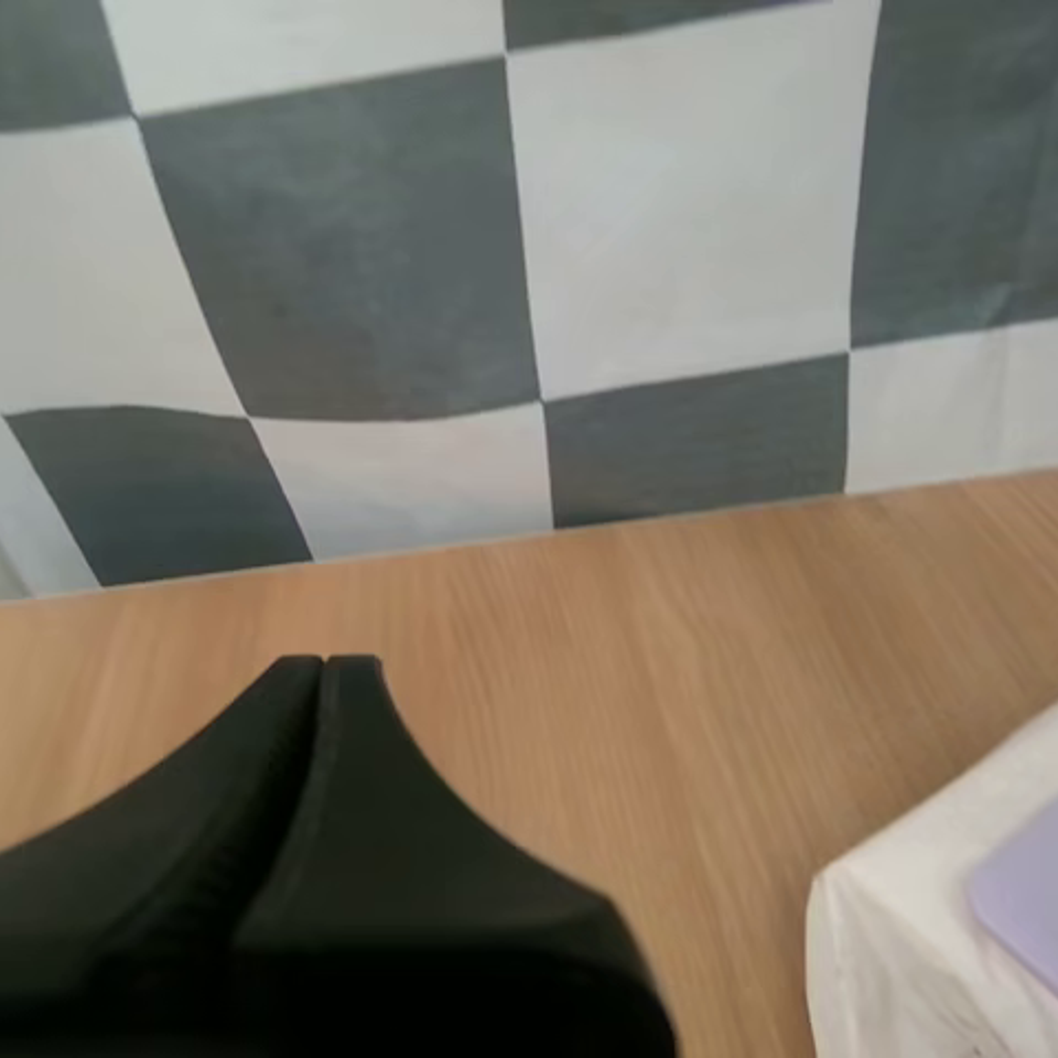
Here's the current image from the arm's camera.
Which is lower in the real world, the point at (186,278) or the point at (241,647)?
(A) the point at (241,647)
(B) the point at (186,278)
A
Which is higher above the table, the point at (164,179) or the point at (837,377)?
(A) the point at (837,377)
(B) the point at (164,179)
B
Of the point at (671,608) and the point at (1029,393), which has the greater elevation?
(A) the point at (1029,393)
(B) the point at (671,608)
A
